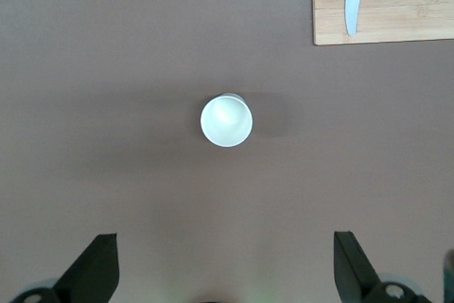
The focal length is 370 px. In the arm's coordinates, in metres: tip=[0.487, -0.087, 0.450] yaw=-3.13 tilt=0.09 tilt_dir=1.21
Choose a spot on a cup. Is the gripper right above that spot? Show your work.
Cup: pixel (225, 115)
Going straight down, the gripper lands at: (249, 85)
Gap right in the image ≈ -0.038 m
Gap up in the image ≈ -0.043 m
Image right, in the arm's axes = (cos(yaw), sin(yaw)) = (cos(-3.13), sin(-3.13)) = (-1.000, -0.012)
Image up, in the arm's axes = (-sin(yaw), cos(yaw)) = (0.012, -1.000)
Move = gap right · image right + gap up · image up = -0.038 · (-1.000, -0.012) + (-0.043) · (0.012, -1.000) = (0.037, 0.043) m
Target = tip + move = (0.487, -0.087) + (0.037, 0.043) = (0.524, -0.044) m
Length of the move = √(0.037² + 0.043²) = 0.057 m
Lined up (within 0.02 m)? 0.057 ≥ 0.02, so no
